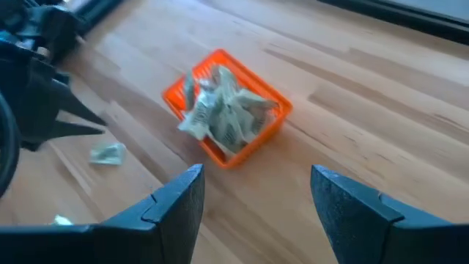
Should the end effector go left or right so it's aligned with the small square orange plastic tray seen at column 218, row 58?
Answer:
left
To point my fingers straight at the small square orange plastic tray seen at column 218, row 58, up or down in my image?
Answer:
up
